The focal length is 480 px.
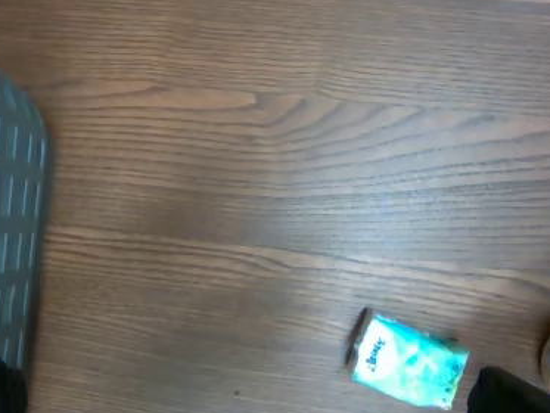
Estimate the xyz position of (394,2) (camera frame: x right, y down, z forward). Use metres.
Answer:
(0.095, -0.163, 0.392)

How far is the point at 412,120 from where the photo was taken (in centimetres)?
38.6

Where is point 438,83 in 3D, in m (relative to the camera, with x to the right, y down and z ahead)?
(0.128, -0.097, 0.387)

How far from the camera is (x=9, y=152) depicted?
0.950 feet

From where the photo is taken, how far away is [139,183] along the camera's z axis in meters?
0.39

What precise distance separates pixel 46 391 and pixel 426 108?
383mm

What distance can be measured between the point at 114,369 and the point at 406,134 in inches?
11.80

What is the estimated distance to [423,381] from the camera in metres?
0.35

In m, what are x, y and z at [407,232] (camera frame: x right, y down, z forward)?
(0.103, 0.020, 0.381)

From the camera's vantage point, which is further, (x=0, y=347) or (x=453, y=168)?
(x=453, y=168)

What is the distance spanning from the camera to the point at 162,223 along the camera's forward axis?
383 mm

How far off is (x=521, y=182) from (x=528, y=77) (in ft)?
0.27

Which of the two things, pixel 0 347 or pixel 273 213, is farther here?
pixel 273 213

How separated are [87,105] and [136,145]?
54 mm

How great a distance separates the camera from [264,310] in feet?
1.24

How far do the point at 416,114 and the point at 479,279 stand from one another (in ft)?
0.45

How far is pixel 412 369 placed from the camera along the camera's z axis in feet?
1.14

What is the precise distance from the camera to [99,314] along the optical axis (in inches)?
14.97

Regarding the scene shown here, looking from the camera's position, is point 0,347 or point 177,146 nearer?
point 0,347

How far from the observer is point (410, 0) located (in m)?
0.39

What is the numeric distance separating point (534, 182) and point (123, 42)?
0.35m
